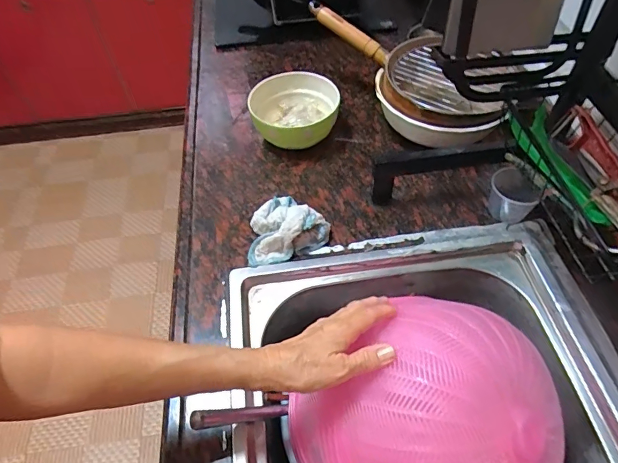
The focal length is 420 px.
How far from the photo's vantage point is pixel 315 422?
444 mm

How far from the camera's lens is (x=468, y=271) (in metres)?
0.600

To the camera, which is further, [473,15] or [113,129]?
[113,129]

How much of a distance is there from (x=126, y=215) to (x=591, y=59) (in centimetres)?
157.1

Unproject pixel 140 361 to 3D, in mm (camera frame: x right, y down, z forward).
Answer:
(-136, 105, 341)

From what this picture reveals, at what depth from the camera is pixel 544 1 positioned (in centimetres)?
43.0

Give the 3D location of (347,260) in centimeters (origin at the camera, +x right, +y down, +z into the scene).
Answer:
(5.4, 4.0, 59.3)

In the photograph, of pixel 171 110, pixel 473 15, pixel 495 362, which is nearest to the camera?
pixel 495 362

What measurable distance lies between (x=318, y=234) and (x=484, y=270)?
0.775ft

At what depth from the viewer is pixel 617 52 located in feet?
1.663

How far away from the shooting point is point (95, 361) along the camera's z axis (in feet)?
1.077

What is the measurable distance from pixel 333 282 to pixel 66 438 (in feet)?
3.502

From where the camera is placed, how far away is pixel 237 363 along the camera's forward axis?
0.361 m

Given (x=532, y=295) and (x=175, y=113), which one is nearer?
(x=532, y=295)

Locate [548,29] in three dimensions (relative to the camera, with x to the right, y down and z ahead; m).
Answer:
(0.254, -0.215, 0.448)

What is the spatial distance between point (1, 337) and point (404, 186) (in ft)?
1.789

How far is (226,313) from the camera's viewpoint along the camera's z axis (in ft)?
1.829

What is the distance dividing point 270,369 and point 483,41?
39.5cm

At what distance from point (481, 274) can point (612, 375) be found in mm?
186

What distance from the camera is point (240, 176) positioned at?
0.705 metres

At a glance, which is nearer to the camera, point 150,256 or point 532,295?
point 532,295

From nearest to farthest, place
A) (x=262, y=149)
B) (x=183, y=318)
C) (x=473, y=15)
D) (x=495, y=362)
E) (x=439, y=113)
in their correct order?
(x=495, y=362)
(x=473, y=15)
(x=183, y=318)
(x=439, y=113)
(x=262, y=149)

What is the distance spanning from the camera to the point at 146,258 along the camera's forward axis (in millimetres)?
1596
